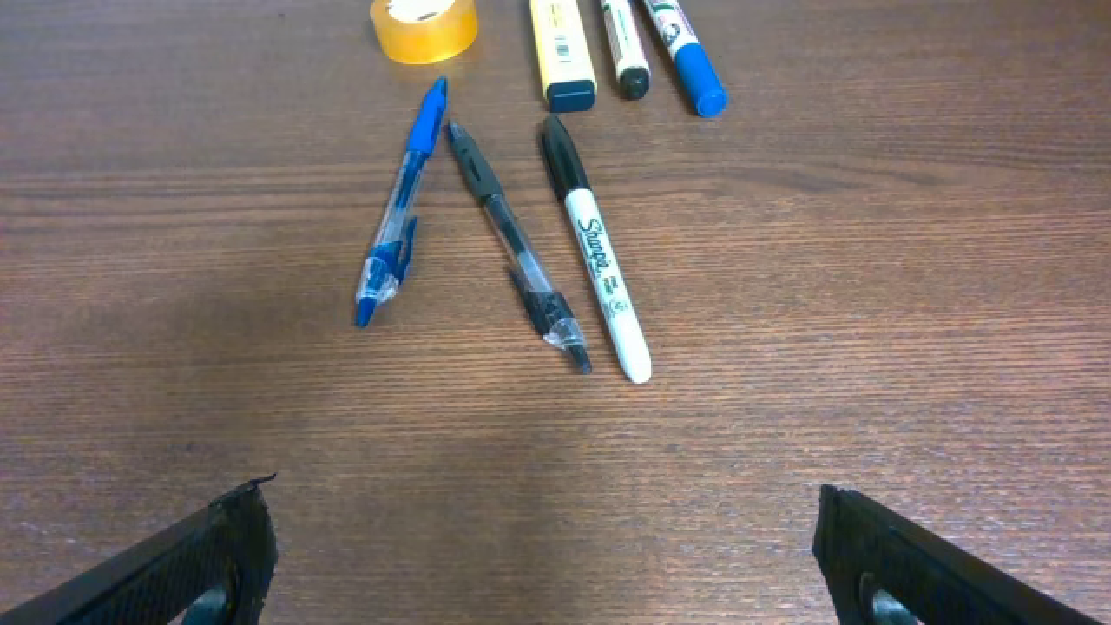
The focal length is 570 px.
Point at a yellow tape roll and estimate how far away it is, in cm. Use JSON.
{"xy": [426, 28], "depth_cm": 29.0}
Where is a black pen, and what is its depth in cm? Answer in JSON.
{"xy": [545, 304], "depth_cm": 21.3}
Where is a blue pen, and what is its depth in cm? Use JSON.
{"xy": [391, 250], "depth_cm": 22.7}
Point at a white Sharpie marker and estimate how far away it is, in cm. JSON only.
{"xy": [561, 157], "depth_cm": 24.6}
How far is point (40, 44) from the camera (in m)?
0.327
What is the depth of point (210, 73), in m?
0.307
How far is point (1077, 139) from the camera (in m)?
0.254
